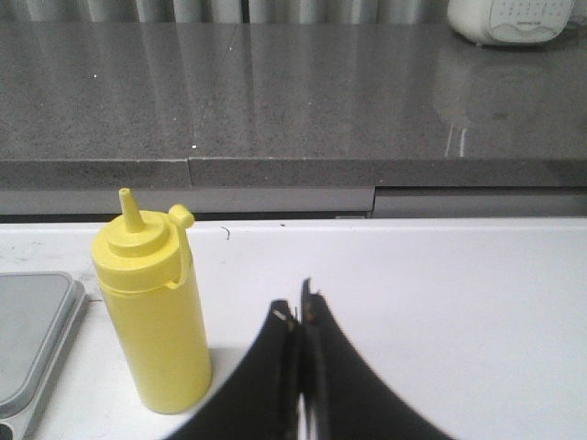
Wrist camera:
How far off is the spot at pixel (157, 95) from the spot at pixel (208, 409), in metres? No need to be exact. I'd say 0.66 m.
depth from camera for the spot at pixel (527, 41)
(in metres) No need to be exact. Looks like 0.84 m.
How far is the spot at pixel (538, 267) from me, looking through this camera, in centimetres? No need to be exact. Around 51 cm.
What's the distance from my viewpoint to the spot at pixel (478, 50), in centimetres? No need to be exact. 86 cm from the camera.
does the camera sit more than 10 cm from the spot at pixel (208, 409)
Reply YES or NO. NO
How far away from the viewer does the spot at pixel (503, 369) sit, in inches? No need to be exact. Close to 16 in.
